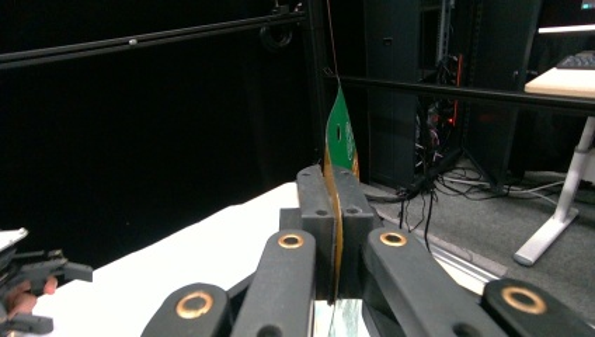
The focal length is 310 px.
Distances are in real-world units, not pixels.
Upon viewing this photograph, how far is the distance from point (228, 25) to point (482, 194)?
1.638m

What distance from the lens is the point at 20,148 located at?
953 mm

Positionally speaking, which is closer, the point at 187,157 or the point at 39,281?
the point at 39,281

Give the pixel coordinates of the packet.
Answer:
[340, 138]

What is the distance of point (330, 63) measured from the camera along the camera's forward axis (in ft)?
5.029

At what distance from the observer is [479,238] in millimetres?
1472

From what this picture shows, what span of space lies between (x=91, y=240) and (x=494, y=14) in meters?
2.056

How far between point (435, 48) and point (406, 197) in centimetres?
87.7

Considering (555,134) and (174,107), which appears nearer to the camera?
(174,107)

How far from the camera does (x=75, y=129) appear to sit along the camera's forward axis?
1.025m

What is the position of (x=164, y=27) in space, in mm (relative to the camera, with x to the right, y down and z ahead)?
(-471, -502, 1081)

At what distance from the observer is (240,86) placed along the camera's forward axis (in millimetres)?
1346

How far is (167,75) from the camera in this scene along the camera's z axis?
45.27 inches

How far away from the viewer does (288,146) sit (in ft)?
5.277

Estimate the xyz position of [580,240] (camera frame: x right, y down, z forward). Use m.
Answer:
(1.279, 0.328, 1.370)

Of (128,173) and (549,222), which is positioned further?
(549,222)

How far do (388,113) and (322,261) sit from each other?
1719 millimetres

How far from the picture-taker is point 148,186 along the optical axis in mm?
1236
